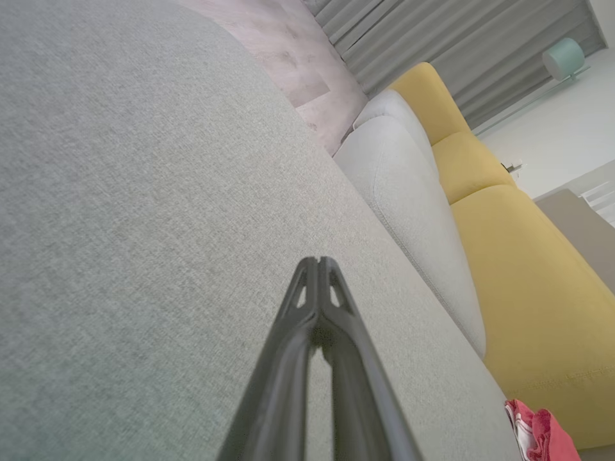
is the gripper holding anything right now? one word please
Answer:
no
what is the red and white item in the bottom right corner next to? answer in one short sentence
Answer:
it's next to the yellow cushioned backrest.
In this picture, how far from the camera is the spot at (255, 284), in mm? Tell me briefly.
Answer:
About 186 mm.
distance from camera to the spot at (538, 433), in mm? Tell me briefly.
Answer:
439 mm, roughly.
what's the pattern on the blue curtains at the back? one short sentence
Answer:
the curtains are actually grey and look plain, with just vertical folds.
